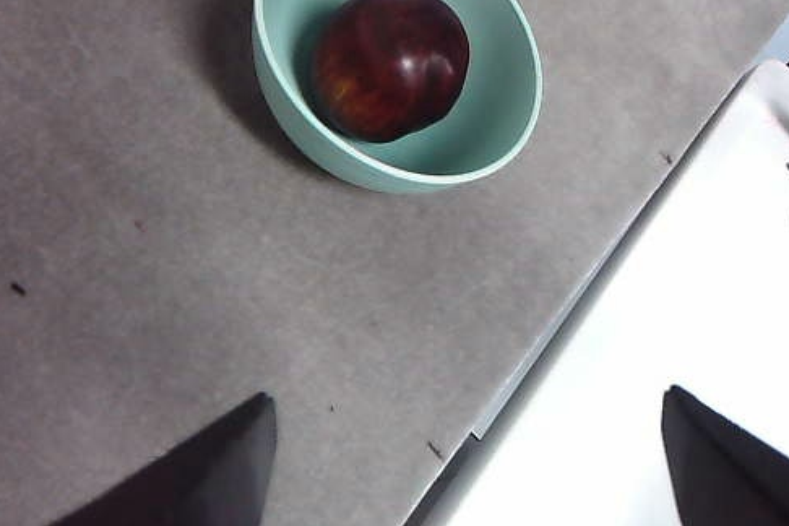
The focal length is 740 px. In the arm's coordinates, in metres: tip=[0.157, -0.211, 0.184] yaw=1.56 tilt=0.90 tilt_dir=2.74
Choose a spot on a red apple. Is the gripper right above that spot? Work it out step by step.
Red apple: pixel (392, 52)
Going straight down, the gripper lands at: (266, 505)
Error right in the picture: about 0.014 m
Error up in the picture: about 0.156 m
Picture right, in the arm's axes = (cos(yaw), sin(yaw)) = (cos(1.56), sin(1.56)) = (0.011, 1.000)
Picture up, in the arm's axes = (-sin(yaw), cos(yaw)) = (-1.000, 0.011)
Move = error right * picture right + error up * picture up = 0.014 * (0.011, 1.000) + 0.156 * (-1.000, 0.011) = (-0.156, 0.016) m
New position = tip + move = (0.157, -0.211) + (-0.156, 0.016) = (0.001, -0.195) m
Distance to move = sqrt((-0.156)^2 + 0.016^2) = 0.157 m
Lined up (within 0.02 m)? 0.157 >= 0.02, so no
